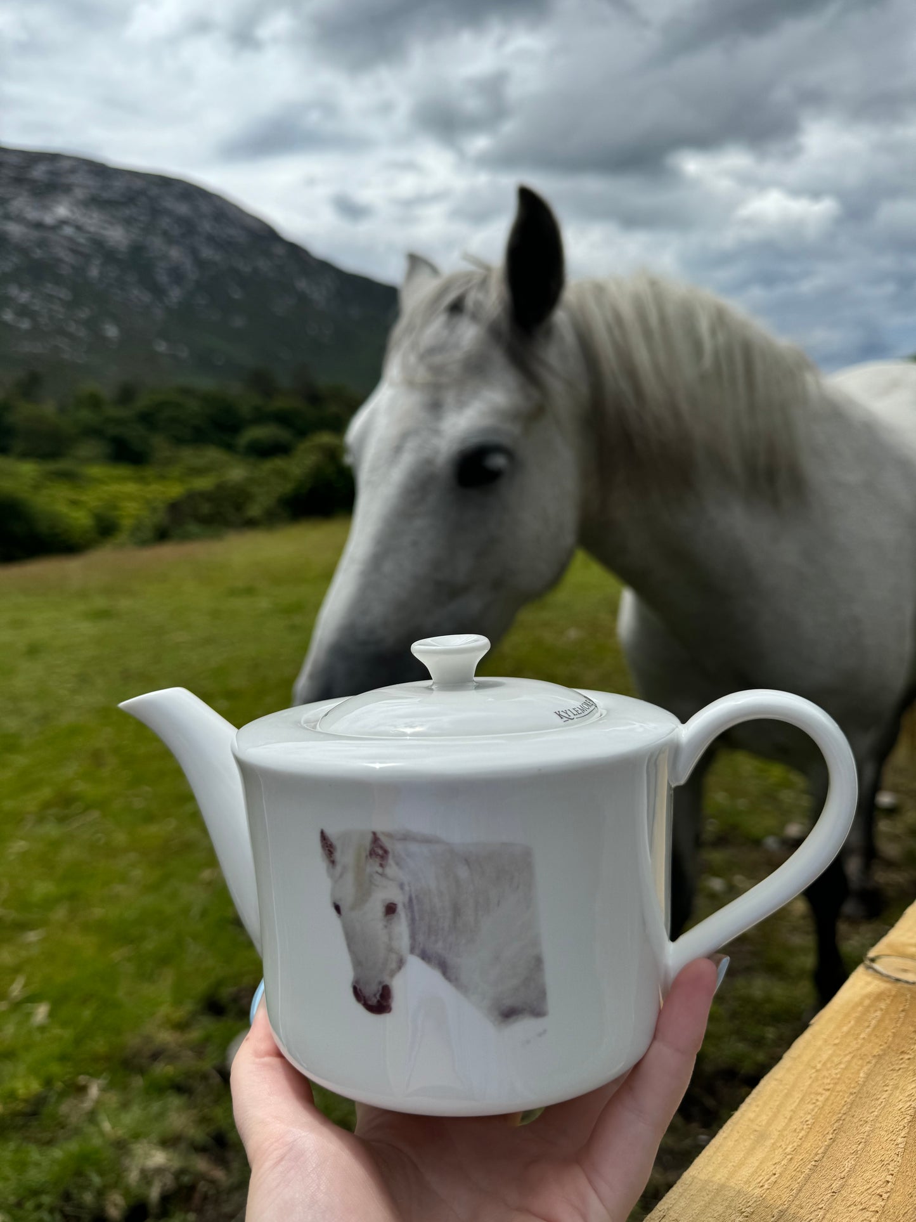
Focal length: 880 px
Estimate the camera's range to the teapot @ (468, 872). I need it in cm. 25.2 centimetres
wondering how long the teapot lid @ (458, 701) is
I need it in cm. 8.6 centimetres
